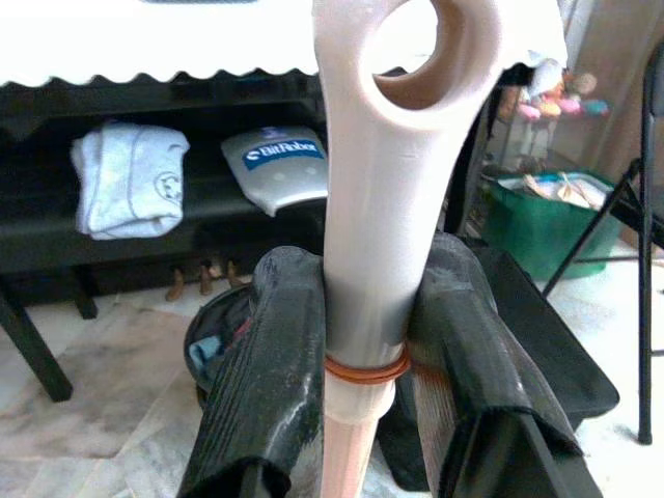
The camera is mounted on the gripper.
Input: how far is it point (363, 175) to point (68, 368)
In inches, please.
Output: 44.2
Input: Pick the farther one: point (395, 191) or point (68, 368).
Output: point (68, 368)
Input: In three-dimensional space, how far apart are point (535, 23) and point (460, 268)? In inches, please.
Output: 31.8
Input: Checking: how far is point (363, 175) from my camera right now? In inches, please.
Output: 2.6
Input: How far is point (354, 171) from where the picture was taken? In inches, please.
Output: 2.6
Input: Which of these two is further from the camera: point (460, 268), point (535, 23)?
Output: point (535, 23)
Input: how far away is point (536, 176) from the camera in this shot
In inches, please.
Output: 49.4
